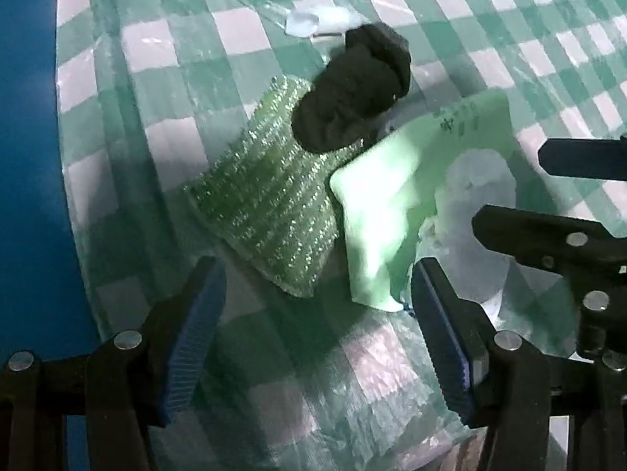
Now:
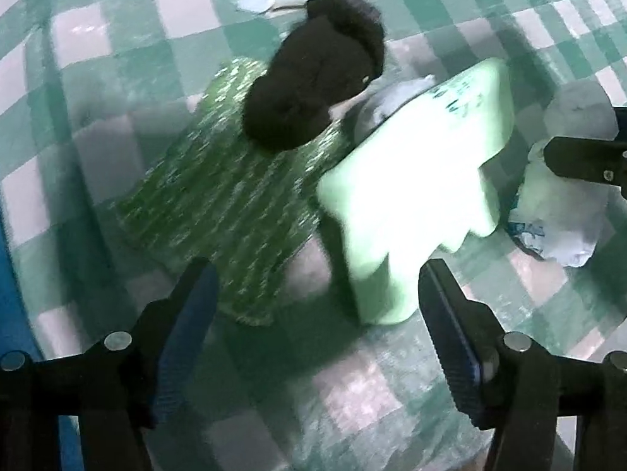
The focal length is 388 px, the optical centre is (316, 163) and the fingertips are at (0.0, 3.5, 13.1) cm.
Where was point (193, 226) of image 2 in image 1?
[252, 210]
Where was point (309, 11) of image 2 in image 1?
[347, 38]
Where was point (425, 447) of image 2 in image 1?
[439, 415]
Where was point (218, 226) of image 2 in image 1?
[273, 210]
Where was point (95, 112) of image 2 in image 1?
[164, 112]
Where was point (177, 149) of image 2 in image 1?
[240, 146]
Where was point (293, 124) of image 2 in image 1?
[334, 132]
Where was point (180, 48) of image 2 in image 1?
[237, 64]
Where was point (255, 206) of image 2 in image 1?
[303, 196]
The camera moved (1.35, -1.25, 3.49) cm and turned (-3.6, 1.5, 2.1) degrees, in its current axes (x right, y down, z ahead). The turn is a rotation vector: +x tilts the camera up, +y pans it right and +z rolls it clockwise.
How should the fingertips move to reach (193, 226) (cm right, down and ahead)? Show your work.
In image 1: (252, 210)
Lens distortion: too large to triangulate
Depth ≈ 14.2 cm
Right of the camera ≈ -4.7 cm
Down from the camera ≈ 2.4 cm
Offset = (right, down, depth) − fingertips = (-4.7, 2.4, 14.2) − (0.0, 3.5, 13.1) = (-4.7, -1.1, 1.1) cm
If I closed now, would that point be between the fingertips? maybe
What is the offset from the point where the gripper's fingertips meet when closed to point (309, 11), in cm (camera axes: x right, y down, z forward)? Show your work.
In image 1: (347, 38)
Lens distortion: too large to triangulate
Depth ≈ 16.8 cm
Right of the camera ≈ -0.3 cm
Down from the camera ≈ -7.0 cm
Offset = (right, down, depth) − fingertips = (-0.3, -7.0, 16.8) − (0.0, 3.5, 13.1) = (-0.3, -10.5, 3.7) cm
If I closed now, would that point be between the fingertips? no
